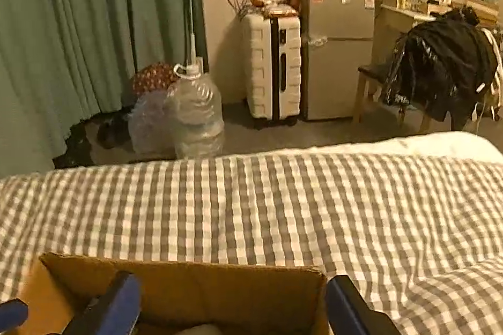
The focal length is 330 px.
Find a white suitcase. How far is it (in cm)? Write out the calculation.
Pixel: (271, 67)
Edges: (244, 64), (301, 63)
Apparent size = sqrt((301 - 244)**2 + (64 - 63)**2) = 57 px
True size ~ 30.2 cm
Distance = focal length * true size / apparent size = 330 * 30.2 / 57 = 174.8 cm
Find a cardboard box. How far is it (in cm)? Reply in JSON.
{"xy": [234, 287], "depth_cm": 21.4}
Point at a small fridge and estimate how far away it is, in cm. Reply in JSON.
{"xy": [335, 51], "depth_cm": 165.3}
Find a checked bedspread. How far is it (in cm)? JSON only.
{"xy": [421, 238], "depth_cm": 33.6}
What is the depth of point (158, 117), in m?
1.70
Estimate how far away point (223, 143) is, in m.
1.76
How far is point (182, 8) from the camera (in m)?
1.88
